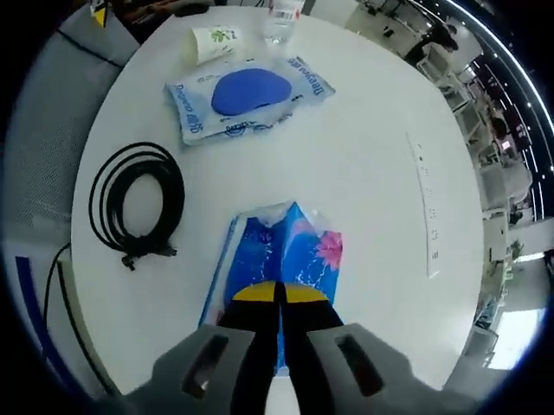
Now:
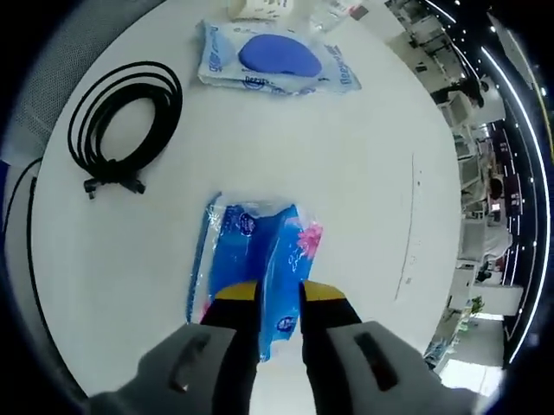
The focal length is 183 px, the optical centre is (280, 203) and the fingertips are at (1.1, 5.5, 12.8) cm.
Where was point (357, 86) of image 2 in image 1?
[331, 91]
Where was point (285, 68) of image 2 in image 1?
[258, 102]
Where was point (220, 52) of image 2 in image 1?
[194, 109]
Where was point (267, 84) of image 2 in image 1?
[248, 125]
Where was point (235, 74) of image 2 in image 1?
[216, 127]
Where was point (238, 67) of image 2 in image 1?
[216, 119]
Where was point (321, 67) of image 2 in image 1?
[291, 86]
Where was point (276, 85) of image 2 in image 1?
[256, 123]
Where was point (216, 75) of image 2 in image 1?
[199, 136]
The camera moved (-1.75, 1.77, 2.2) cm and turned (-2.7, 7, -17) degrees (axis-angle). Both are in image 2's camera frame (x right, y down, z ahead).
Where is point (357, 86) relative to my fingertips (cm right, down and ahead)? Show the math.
In image 1: (331, 91)
Lens distortion: too large to triangulate
Depth: about 20.4 cm
Right of the camera: about 11.2 cm
Down from the camera: about -16.9 cm
From the fingertips = (right, down, depth) - fingertips = (11.2, -16.9, 20.4) - (1.1, 5.5, 12.8) = (10.1, -22.4, 7.6) cm
Would closing now pinch that exact spot? no
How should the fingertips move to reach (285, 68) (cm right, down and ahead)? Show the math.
In image 1: (258, 102)
Lens distortion: large, but it has little effect on this depth
Corrected for the turn = (258, 102) rotated by (2.7, -7, 17) degrees = (268, 84)
Shift in x = 268 - 285 = -17 px
Pixels from centre = 268 - 280 = -12 px
Depth = (focal length * move right - pixels from centre * move ahead) / shift = (183 * (-1.75) - (-12) * 2.2) / (-17) = (-320.25 - (-26.4)) / (-17) = -293.85 / (-17) = 17.3 cm
Right of the camera: about 0.6 cm
Down from the camera: about -16.1 cm
From the fingertips = (right, down, depth) - fingertips = (0.6, -16.1, 17.3) - (1.1, 5.5, 12.8) = (-0.5, -21.6, 4.5) cm
Would closing now pinch that exact spot? no
